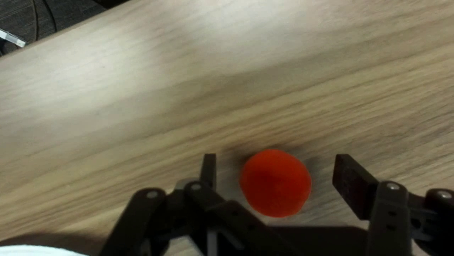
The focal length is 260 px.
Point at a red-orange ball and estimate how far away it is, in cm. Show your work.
Pixel: (276, 183)
Edges: (245, 163), (304, 203)
Apparent span = √((304 - 245)² + (203 - 163)²) = 71 px
Physical span ≈ 4.3 cm
Depth = focal length · physical span / apparent span = 260 · 4.3 / 71 = 15.7 cm
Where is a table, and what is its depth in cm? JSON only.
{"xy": [141, 106], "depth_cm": 17.9}
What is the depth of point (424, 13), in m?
0.173
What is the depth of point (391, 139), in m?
0.191
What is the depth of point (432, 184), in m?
0.199
